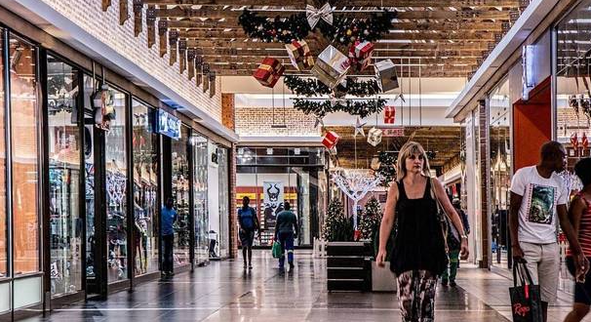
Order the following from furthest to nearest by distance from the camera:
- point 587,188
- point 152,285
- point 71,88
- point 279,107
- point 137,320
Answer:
point 279,107 → point 152,285 → point 71,88 → point 137,320 → point 587,188

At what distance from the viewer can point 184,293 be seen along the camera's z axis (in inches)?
539

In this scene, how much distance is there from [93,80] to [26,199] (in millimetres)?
3133

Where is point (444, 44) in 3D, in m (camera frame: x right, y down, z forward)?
(2.86, -2.24, 19.11)

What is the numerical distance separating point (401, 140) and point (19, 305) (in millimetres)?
30475

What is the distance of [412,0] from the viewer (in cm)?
1506

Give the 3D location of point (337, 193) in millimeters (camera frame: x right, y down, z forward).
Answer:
(1755, 1351, 41127)

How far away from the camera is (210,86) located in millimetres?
23701

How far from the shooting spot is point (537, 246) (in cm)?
638

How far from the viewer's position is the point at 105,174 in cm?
1415

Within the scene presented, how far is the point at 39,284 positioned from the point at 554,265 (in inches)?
255

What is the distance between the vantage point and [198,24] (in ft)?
56.4

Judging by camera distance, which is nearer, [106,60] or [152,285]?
[106,60]

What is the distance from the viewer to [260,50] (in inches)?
801

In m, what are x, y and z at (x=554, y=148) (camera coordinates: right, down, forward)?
(1.67, -0.08, 6.40)

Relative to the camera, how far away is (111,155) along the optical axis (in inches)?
579

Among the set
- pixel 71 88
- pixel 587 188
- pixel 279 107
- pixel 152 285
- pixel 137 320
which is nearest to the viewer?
pixel 587 188

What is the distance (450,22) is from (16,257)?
30.0 ft

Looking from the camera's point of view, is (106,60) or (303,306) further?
(106,60)

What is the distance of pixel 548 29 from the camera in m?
12.4

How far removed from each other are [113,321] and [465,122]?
1627 cm

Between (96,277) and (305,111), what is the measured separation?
29.6ft

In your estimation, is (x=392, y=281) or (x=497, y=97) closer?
(x=392, y=281)
